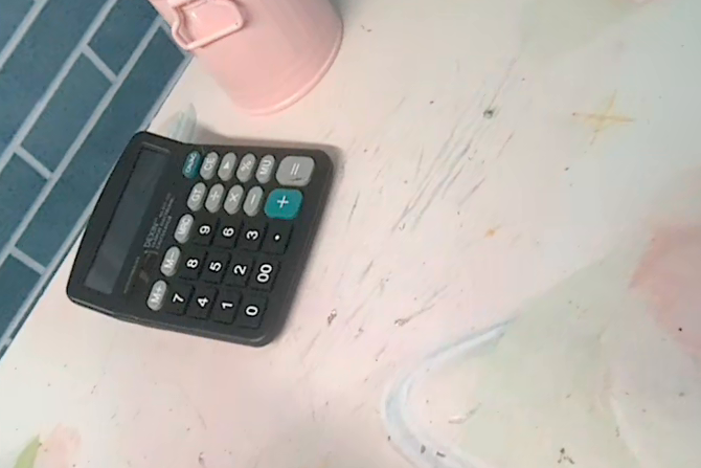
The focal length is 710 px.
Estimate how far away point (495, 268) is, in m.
0.35
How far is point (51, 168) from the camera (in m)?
0.57
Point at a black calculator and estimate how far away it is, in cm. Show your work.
Location: (201, 227)
Opposite edges: (177, 330), (218, 145)
Size in the image = sqrt((218 - 177)^2 + (330 - 145)^2) = 189 px
Actual size ≈ 11.7 cm
Depth = focal length * actual size / size in the image = 710 * 11.7 / 189 = 44.0 cm
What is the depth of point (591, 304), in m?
0.32
